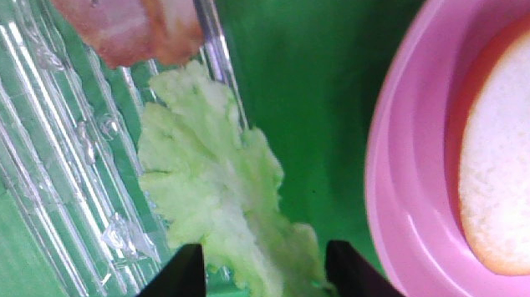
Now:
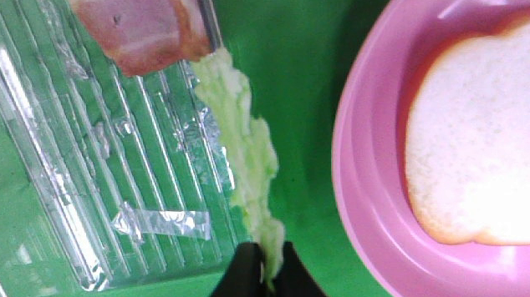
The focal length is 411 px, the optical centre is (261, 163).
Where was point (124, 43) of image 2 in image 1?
[104, 27]
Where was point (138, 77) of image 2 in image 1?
[123, 68]
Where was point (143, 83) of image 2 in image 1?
[130, 74]
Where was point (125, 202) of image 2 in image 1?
[116, 213]
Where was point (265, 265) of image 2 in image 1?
on the gripper
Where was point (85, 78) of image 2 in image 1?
[61, 70]
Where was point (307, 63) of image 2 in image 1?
[333, 50]
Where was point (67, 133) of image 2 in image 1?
[45, 134]
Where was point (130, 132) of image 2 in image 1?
[118, 132]
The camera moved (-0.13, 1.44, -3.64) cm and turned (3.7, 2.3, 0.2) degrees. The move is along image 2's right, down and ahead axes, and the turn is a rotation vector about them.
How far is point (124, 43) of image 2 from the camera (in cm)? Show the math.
Same point in image 1: (104, 27)
Lens distortion: small
With the camera's turn undone = (104, 27) rotated by (-3.7, -2.3, -0.2) degrees = (88, 55)
Shift in x = 88 - 124 = -36 px
Pixels from centre = 88 - 261 = -173 px
Depth = (focal length * move right - pixels from centre * move ahead) / shift = (411 * (-0.13) - (-173) * (-3.64)) / (-36) = (-53.43 - 629.72) / (-36) = -683.15 / (-36) = 19.0 cm
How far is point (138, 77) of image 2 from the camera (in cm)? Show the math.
Same point in image 1: (123, 68)
Lens distortion: small
With the camera's turn undone = (123, 68) rotated by (-3.7, -2.3, -0.2) degrees = (106, 95)
Shift in x = 106 - 138 = -32 px
Pixels from centre = 106 - 261 = -155 px
Depth = (focal length * move right - pixels from centre * move ahead) / shift = (411 * (-0.13) - (-155) * (-3.64)) / (-32) = (-53.43 - 564.2) / (-32) = -617.63 / (-32) = 19.3 cm
